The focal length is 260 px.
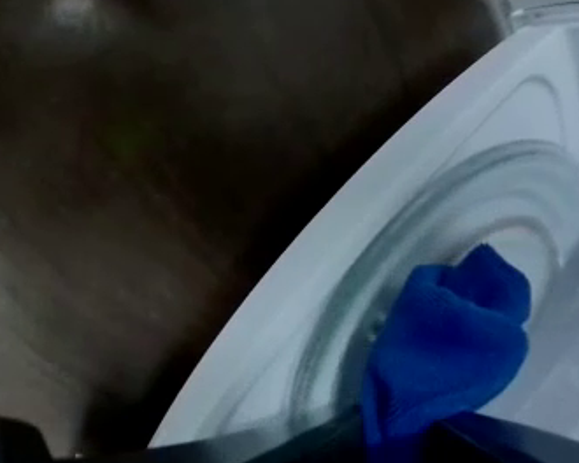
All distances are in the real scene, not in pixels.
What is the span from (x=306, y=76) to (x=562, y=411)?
341 mm

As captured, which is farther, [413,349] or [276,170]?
[276,170]

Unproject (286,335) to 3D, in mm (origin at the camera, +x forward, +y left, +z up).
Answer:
(85, 2, -34)

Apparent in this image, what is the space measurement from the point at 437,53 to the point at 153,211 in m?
0.15

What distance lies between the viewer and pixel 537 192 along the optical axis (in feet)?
0.31

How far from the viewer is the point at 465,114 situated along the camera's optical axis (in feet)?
0.25

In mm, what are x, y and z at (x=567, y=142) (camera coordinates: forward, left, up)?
(90, -141, 58)

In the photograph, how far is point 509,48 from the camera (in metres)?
0.08

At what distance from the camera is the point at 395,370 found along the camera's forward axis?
8.0 centimetres

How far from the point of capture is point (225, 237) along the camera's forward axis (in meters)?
0.12

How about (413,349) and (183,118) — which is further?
(183,118)

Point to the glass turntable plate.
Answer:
(335, 304)

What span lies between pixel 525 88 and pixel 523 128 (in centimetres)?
1.8

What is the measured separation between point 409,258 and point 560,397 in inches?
10.36

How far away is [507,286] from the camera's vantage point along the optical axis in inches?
2.91

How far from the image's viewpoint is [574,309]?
153 mm

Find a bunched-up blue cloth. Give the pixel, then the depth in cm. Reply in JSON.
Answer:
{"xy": [444, 339], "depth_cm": 7.6}

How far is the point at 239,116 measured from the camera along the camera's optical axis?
105mm
